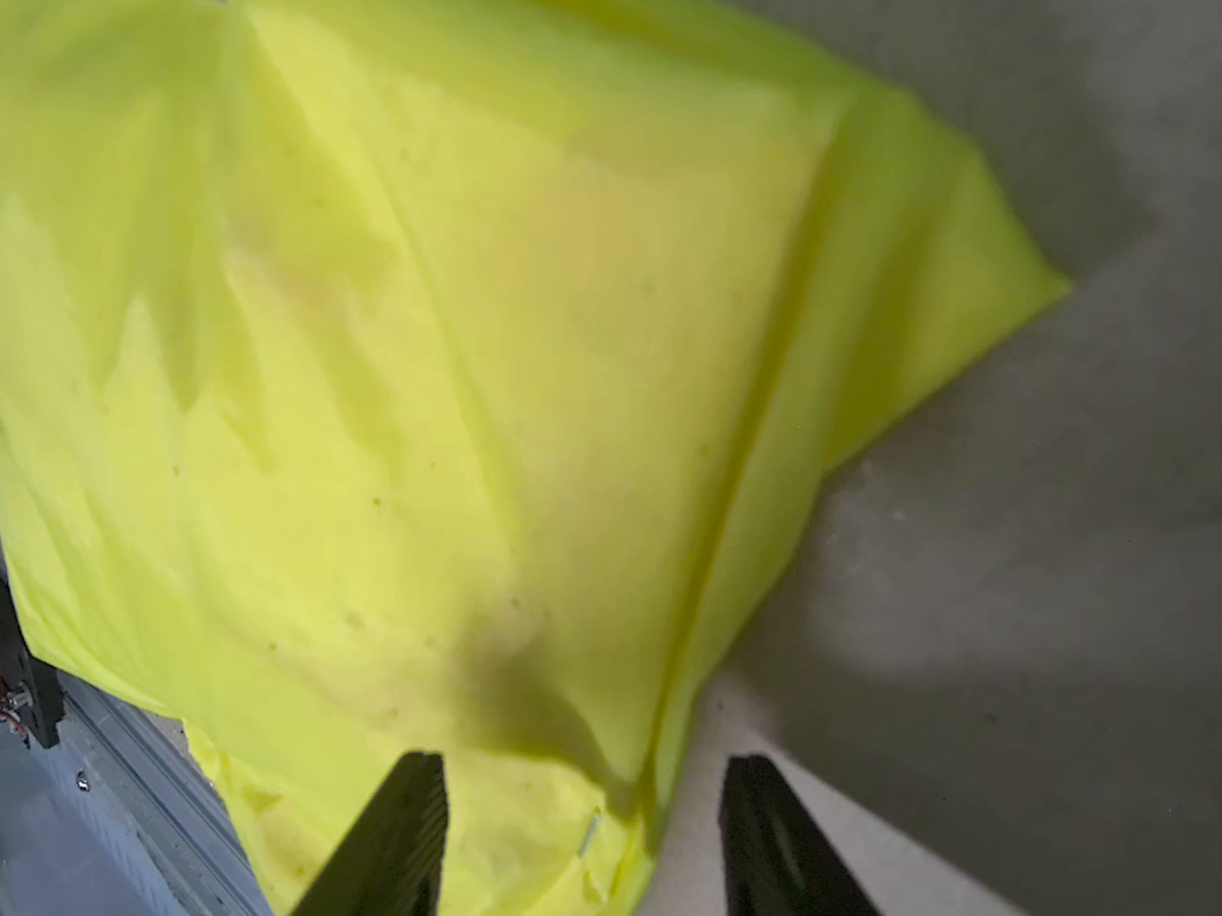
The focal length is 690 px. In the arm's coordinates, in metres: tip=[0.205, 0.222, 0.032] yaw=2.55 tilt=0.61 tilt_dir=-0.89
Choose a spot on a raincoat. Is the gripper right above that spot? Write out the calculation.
Raincoat: pixel (410, 310)
Spot straight below the gripper: (623, 758)
Gap right in the picture ~ -0.024 m
Gap up in the picture ~ 0.061 m
Picture right, in the arm's axes = (cos(yaw), sin(yaw)) = (cos(2.55), sin(2.55)) = (-0.830, 0.558)
Picture up, in the arm's axes = (-sin(yaw), cos(yaw)) = (-0.558, -0.830)
Move = gap right * picture right + gap up * picture up = -0.024 * (-0.830, 0.558) + 0.061 * (-0.558, -0.830) = (-0.014, -0.064) m
New position = tip + move = (0.205, 0.222) + (-0.014, -0.064) = (0.191, 0.158) m
Length of the move = sqrt((-0.014)**2 + (-0.064)**2) = 0.066 m
Lined up (within 0.02 m)? 0.066 >= 0.02, so no
